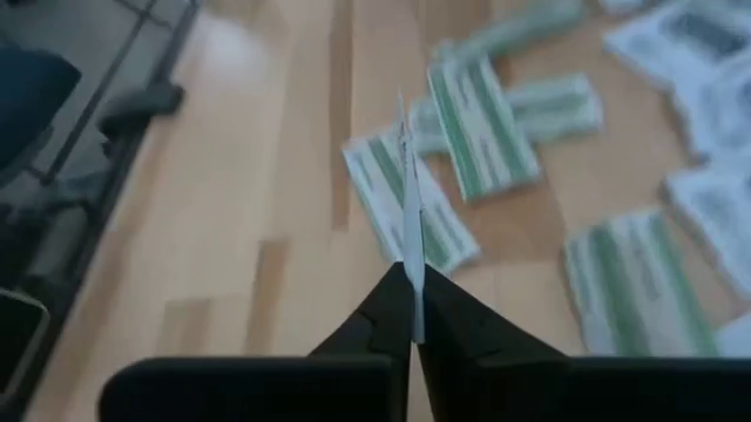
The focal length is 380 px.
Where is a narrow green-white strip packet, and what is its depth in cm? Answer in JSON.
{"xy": [637, 304], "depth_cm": 12.6}
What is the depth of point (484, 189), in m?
0.165
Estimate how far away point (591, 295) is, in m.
0.132
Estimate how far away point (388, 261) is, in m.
0.160
